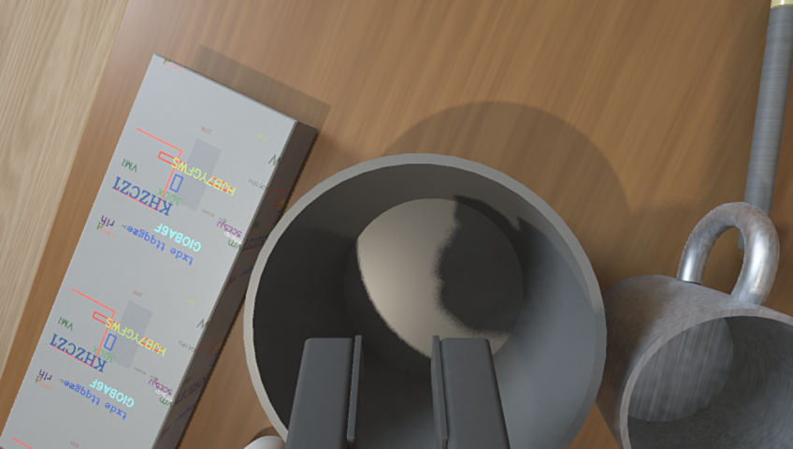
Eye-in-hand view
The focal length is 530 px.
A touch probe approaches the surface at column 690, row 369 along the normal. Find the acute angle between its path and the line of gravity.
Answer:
Approximately 0 degrees
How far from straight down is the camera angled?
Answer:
Approximately 8 degrees
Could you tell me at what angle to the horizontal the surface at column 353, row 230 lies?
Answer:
Approximately 74 degrees
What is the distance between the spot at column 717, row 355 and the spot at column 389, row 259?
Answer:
Approximately 0.161 m
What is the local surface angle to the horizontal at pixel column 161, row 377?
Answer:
Approximately 0 degrees
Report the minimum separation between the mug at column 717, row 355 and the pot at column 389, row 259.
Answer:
Approximately 0.010 m
